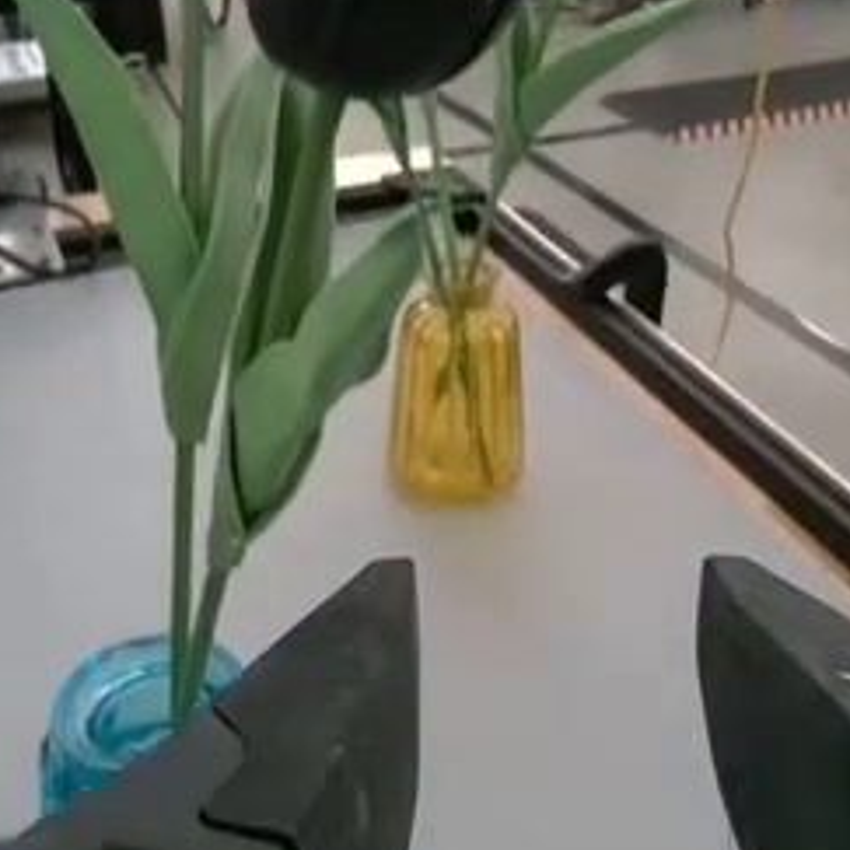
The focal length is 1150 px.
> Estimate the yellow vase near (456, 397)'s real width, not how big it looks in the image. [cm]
5.8 centimetres
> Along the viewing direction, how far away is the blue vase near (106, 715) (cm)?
27.2 centimetres
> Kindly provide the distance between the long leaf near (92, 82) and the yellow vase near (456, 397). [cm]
31.1 centimetres
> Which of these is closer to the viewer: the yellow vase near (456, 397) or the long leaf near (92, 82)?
the long leaf
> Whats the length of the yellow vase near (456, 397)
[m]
0.094 metres
